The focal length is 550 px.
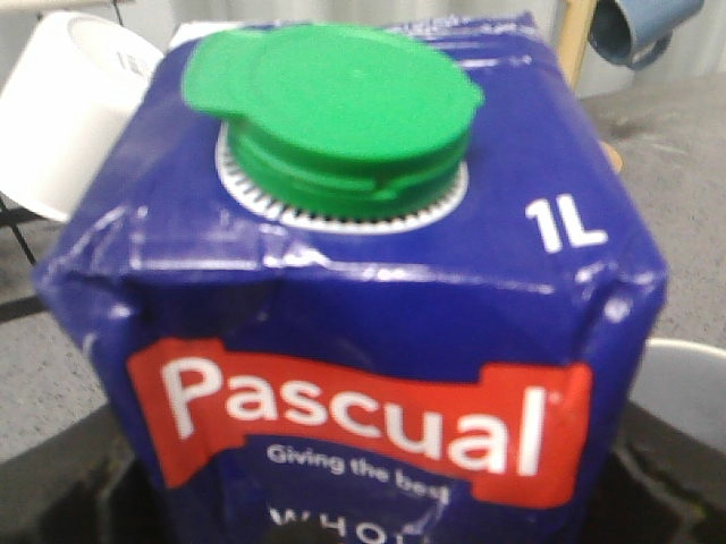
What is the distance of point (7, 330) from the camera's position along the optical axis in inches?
13.45

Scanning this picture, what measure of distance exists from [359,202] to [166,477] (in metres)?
0.043

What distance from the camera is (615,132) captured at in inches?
22.36

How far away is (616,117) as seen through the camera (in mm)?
599

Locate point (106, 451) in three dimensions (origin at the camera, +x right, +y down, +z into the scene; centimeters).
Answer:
(-3.2, 2.6, 7.1)

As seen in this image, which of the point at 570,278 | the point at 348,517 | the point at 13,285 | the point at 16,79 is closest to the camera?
the point at 570,278

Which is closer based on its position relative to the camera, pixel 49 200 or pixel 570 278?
pixel 570 278

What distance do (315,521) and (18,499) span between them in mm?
35

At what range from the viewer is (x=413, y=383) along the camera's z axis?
0.190ft

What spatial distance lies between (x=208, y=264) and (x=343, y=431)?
0.025 metres

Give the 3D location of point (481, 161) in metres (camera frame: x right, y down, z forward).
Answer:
(0.013, -0.010, 0.062)

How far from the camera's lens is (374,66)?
6.1 cm

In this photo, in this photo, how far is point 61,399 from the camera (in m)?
0.296

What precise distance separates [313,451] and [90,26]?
0.306 metres

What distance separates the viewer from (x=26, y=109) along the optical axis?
283mm

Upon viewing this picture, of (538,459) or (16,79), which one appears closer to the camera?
(538,459)

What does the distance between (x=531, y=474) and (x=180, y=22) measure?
0.492m

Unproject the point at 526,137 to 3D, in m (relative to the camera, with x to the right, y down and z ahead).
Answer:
(0.019, -0.013, 0.065)

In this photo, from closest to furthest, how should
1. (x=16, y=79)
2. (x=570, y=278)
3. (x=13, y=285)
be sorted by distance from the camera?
(x=570, y=278) → (x=16, y=79) → (x=13, y=285)

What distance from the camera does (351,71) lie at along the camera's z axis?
0.060 metres

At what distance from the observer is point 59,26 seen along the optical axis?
27.7cm

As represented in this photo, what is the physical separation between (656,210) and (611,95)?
26.8 centimetres

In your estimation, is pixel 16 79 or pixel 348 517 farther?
pixel 16 79
